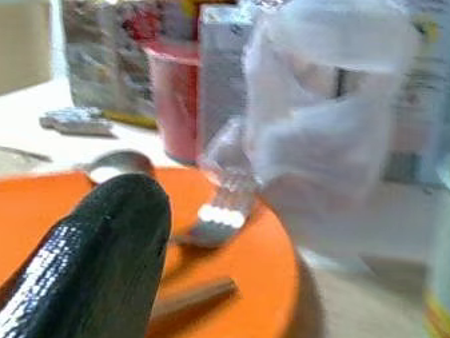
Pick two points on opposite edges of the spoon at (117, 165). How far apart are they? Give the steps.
Actual size ≈ 4.2 cm
Opposite edges: (84, 171), (149, 160)
Size in pixels = sqrt((149 - 84)^2 + (171 - 160)^2) = 66 px
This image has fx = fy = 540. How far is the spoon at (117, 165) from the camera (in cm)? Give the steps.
Depth = focal length * actual size / size in pixels = 540 * 4.2 / 66 = 34.4 cm
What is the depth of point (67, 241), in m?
0.07
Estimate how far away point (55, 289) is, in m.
0.06
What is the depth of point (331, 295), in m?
0.26
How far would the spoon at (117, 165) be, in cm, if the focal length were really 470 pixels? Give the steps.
Depth = focal length * actual size / size in pixels = 470 * 4.2 / 66 = 29.9 cm
